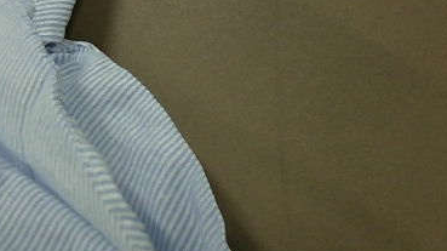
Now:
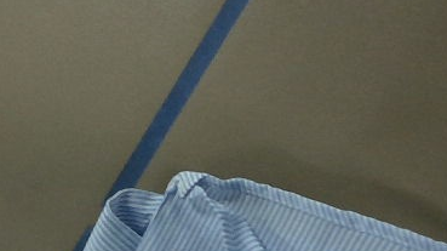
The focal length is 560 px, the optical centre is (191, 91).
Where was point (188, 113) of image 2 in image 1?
out of view
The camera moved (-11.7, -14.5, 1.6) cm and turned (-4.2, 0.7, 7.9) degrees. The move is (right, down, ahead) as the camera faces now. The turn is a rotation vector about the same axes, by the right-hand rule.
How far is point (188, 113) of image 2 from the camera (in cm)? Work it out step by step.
Match in image 1: out of view, so can't triangulate
Depth ≈ 26.9 cm
